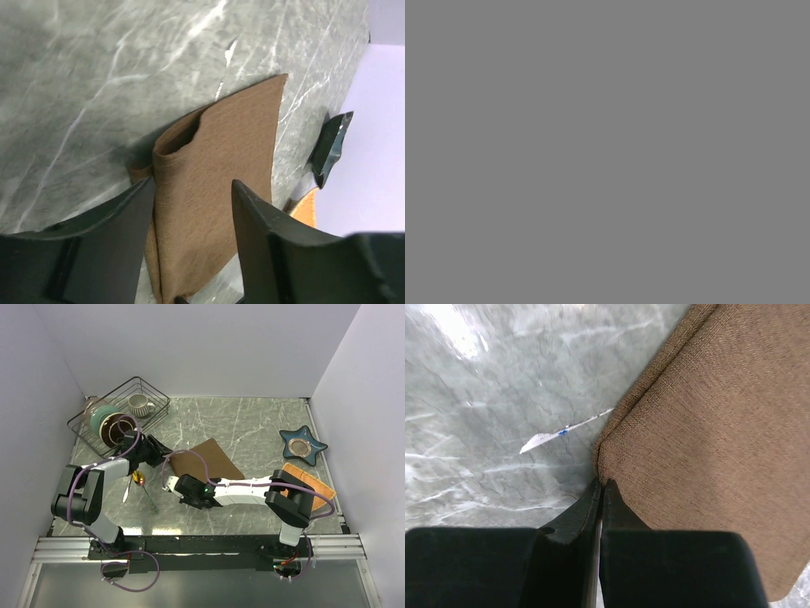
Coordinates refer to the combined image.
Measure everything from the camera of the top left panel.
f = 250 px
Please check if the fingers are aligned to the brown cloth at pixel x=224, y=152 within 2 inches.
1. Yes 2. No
2. No

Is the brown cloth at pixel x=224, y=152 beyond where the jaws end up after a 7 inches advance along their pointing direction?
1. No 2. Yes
1. No

